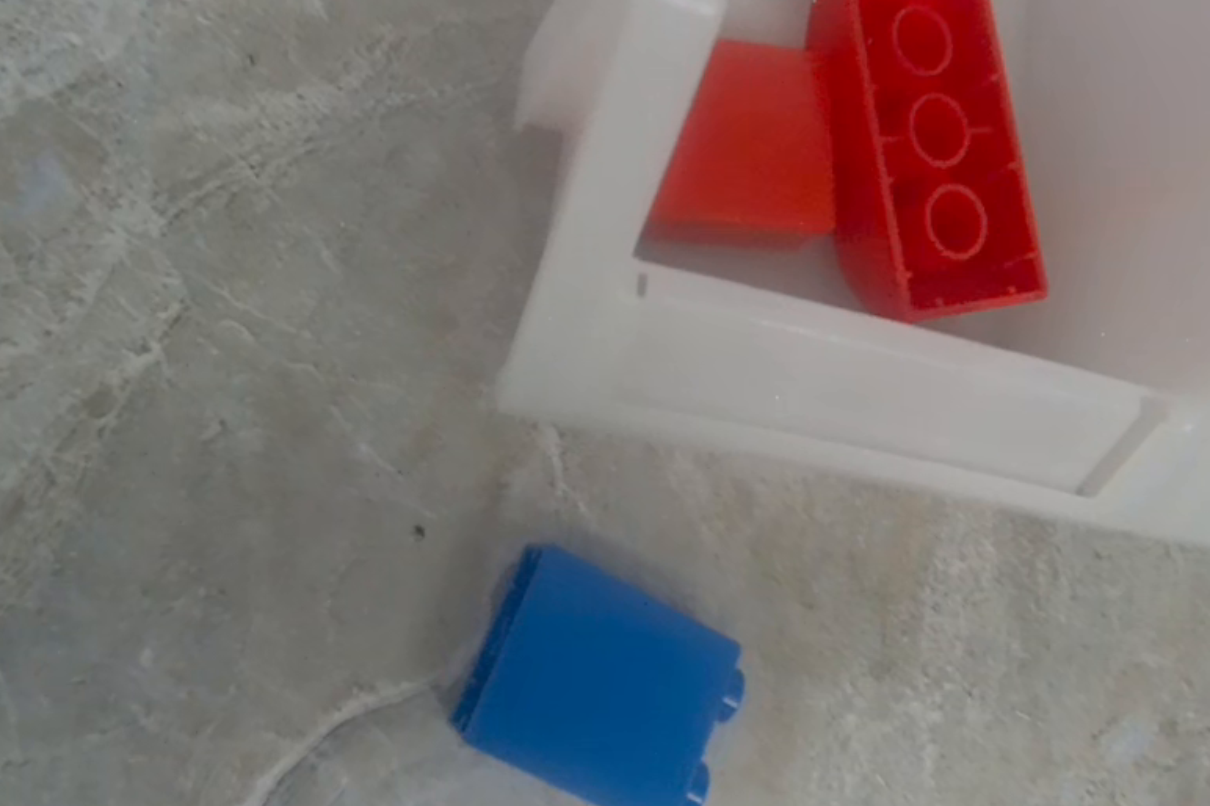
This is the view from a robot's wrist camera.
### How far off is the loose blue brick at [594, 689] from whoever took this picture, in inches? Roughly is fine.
around 7 inches

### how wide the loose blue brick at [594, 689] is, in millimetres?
around 40 millimetres

